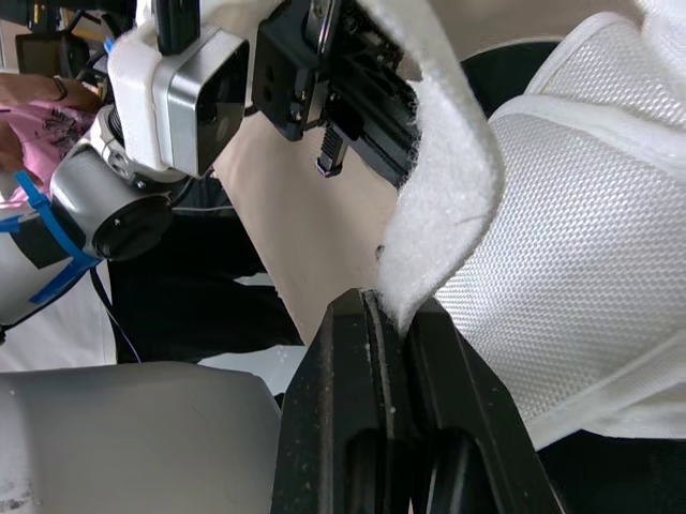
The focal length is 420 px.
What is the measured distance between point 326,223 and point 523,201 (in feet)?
0.506

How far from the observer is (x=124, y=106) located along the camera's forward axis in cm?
13.8

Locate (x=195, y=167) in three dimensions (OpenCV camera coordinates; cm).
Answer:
(-5.3, -3.3, 15.0)

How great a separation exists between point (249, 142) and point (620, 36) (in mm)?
275

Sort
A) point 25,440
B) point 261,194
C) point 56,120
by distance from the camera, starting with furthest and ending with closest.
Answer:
point 56,120, point 261,194, point 25,440

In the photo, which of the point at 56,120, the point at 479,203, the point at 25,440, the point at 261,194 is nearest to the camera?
the point at 479,203

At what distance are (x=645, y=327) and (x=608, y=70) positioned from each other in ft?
0.237

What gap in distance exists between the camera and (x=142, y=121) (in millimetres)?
140

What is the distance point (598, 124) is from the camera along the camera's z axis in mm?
118

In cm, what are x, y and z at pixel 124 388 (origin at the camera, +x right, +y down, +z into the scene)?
(-15.8, 9.4, 30.2)

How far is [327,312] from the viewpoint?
0.076 meters

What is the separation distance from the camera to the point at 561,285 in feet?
0.414

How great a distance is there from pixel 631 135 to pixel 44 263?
32.8 centimetres

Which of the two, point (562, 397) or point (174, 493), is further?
point (174, 493)

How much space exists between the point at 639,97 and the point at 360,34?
0.101 meters

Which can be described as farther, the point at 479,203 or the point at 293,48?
the point at 293,48

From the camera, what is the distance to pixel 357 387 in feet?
0.199

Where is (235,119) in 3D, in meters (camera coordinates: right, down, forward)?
(-0.043, -0.057, 0.169)

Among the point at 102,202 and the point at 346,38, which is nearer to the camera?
the point at 346,38

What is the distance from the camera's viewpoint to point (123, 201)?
27.2 cm

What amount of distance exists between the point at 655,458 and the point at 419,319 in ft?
0.303

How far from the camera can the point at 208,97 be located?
13.7cm

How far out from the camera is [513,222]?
13.7cm
